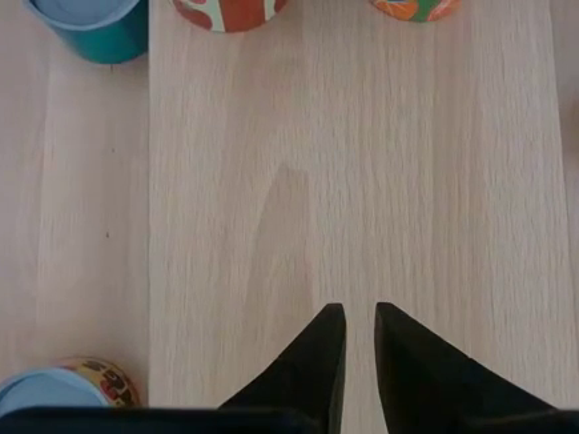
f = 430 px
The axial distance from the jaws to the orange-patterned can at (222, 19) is 122 mm.
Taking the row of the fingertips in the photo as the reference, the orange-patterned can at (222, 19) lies above it.
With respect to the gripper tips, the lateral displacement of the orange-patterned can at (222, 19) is 53 mm to the left.
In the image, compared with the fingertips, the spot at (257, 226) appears higher.
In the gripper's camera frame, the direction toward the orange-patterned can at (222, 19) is up.
